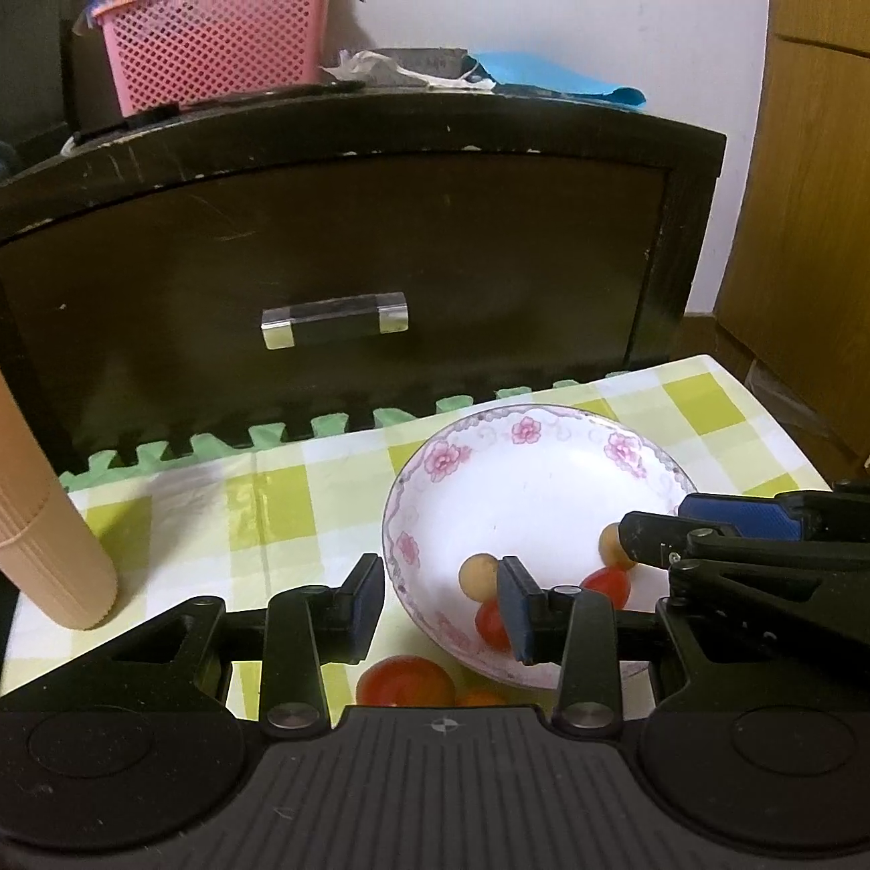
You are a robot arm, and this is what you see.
Which side of the small red tomato at pixel x=484, y=624, right or left in the camera view, faces away from the metal handle? right
If the metal handle had been mistakenly moved to exactly where the small red tomato at pixel x=484, y=624 is, which way would it need to go back in the image, left or right? left
Which wording, closer to or farther from, turns 'the red cherry tomato at pixel x=402, y=680 is ___ the lens than the metal handle' into a correct statement? closer to
Suppose a radar at the camera lens pinged once. Would the echo off the red cherry tomato at pixel x=402, y=680 arrive after the echo off the metal handle? no
